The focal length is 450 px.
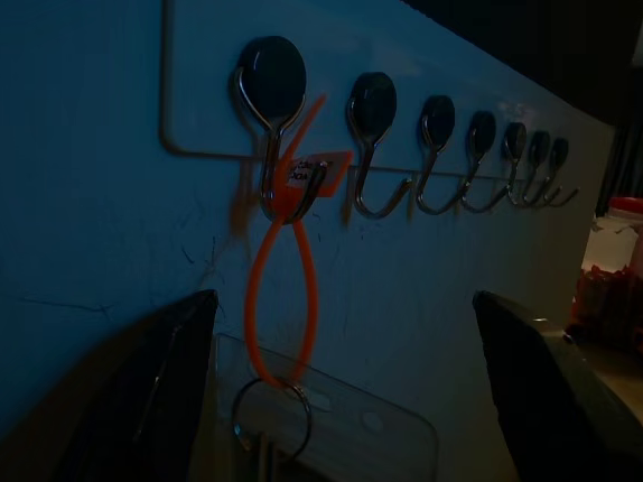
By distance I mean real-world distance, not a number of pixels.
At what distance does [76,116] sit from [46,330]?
44 mm

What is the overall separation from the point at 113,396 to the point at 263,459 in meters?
0.062

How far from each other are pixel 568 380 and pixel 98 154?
0.096 m

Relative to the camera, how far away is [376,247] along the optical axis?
18.2 centimetres

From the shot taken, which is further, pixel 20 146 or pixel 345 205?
pixel 345 205

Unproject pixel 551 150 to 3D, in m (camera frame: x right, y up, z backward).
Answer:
(0.163, 0.064, -0.322)

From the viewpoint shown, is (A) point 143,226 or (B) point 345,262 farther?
(B) point 345,262

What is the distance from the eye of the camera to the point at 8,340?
0.278 ft

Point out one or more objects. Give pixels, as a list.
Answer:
- metal key ring [272,418]
- keys [266,461]

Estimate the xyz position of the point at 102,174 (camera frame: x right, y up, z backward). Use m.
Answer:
(-0.045, 0.014, -0.091)

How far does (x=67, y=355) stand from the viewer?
9.4cm

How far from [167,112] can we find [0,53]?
3.1cm

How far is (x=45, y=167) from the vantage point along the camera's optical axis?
83mm

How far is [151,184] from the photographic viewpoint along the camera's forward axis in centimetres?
10.0

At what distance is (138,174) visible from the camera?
0.318 ft

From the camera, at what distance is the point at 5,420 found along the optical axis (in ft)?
0.285

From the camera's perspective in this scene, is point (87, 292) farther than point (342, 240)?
No

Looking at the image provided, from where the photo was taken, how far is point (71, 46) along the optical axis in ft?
0.265
